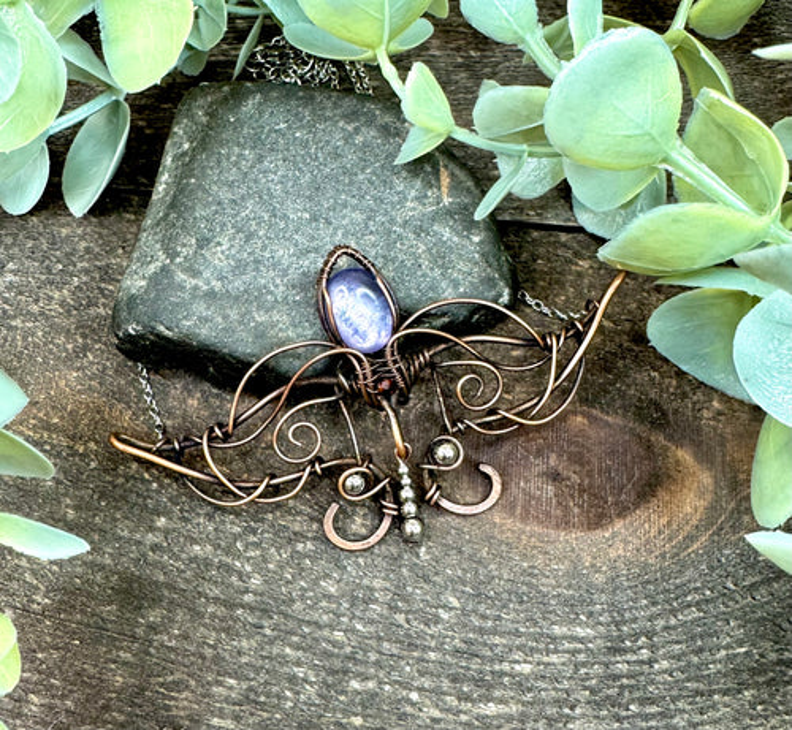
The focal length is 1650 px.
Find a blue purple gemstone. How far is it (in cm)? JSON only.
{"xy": [360, 311], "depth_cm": 28.4}
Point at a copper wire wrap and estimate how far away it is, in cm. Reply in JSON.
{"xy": [380, 390], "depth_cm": 28.5}
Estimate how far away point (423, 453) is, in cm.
29.5
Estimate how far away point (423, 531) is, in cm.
29.0
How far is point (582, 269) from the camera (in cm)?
30.4
